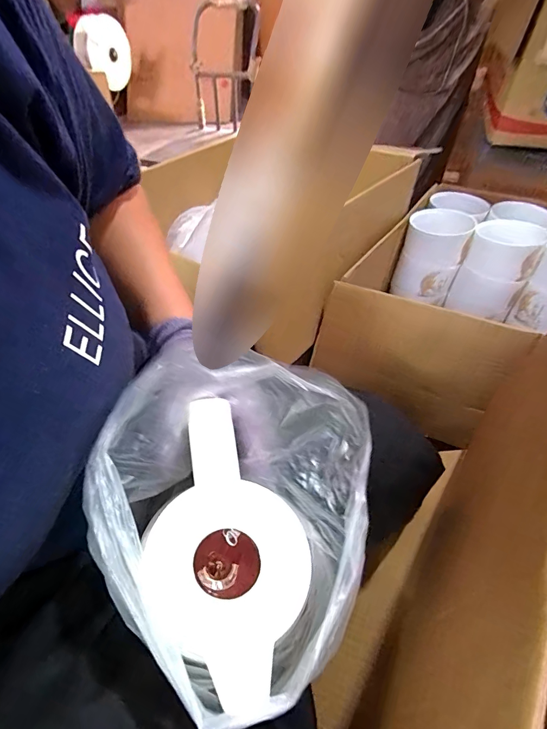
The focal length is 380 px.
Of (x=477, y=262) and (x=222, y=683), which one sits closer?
(x=222, y=683)

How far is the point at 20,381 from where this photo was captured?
175mm

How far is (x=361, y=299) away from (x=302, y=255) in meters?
0.152

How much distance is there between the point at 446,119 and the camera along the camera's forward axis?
1136mm

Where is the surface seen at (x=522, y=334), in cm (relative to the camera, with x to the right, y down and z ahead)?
(37.2, -3.1, 61.2)

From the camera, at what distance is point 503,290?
924 mm

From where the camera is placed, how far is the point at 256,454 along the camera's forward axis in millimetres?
243

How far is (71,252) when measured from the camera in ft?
0.697

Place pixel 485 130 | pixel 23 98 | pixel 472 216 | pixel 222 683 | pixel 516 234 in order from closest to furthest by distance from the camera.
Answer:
pixel 222 683 < pixel 23 98 < pixel 516 234 < pixel 472 216 < pixel 485 130

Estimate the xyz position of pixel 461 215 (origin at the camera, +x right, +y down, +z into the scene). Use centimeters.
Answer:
(43.4, -32.7, 99.2)

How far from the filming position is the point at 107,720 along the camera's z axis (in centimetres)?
17.3

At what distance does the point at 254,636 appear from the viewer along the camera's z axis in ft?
0.597

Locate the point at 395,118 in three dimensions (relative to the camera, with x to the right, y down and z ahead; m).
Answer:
(0.323, -0.645, 1.192)

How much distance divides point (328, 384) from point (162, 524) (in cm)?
13.2

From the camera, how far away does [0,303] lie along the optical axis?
0.171m

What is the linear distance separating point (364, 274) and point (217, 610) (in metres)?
0.809

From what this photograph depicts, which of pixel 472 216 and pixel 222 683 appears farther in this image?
pixel 472 216

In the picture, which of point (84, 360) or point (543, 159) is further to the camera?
point (543, 159)

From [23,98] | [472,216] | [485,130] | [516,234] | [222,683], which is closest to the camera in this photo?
[222,683]

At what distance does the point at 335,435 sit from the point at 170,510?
0.361 ft

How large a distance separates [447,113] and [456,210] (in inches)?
12.26

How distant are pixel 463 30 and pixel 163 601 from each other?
1526mm

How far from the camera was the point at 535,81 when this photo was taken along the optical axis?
3.146 feet
